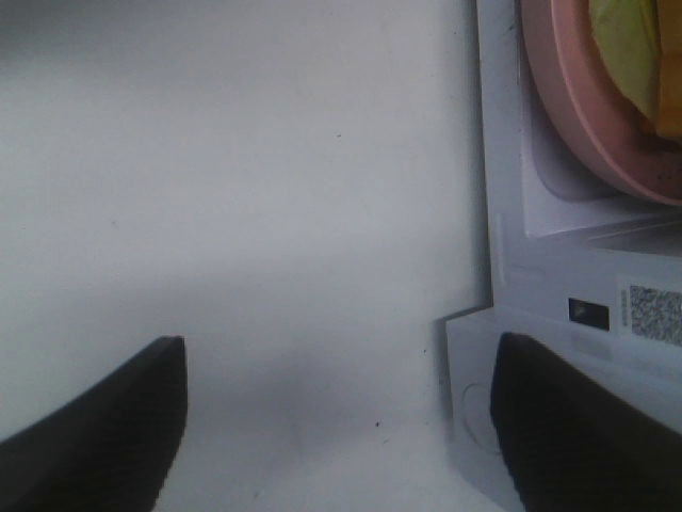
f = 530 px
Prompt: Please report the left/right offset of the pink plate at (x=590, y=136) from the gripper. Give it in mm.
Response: 116 mm to the right

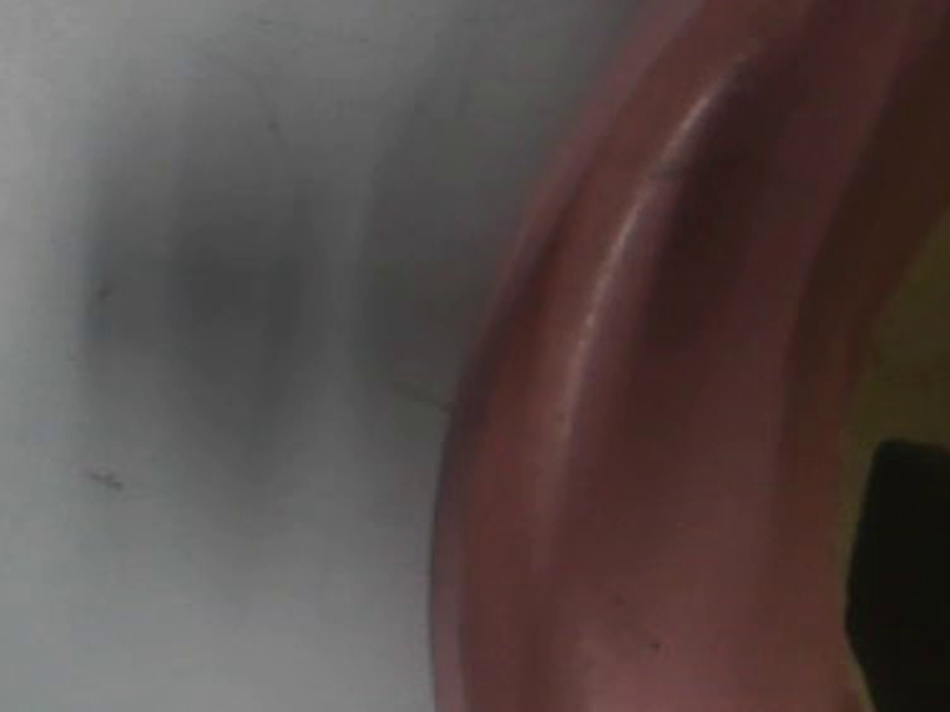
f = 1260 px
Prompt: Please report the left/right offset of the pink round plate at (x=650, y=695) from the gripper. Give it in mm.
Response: 36 mm to the right

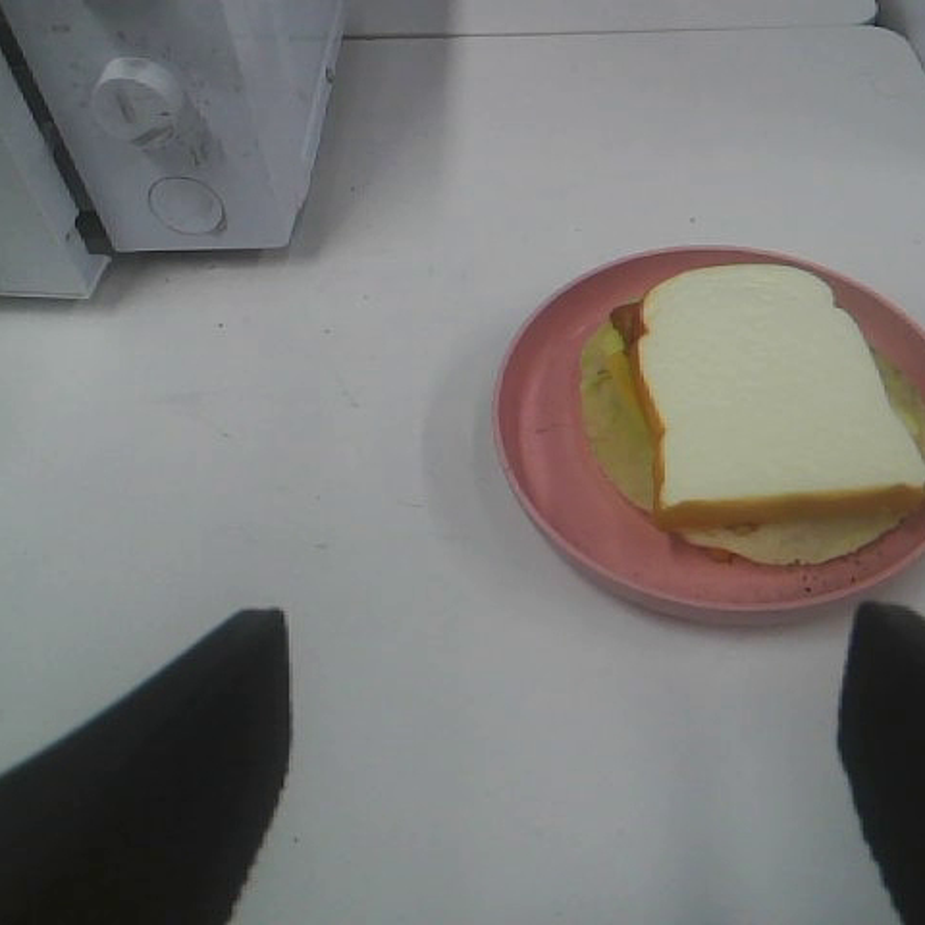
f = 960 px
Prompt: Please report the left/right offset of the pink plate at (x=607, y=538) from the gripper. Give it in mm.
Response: 23 mm to the right

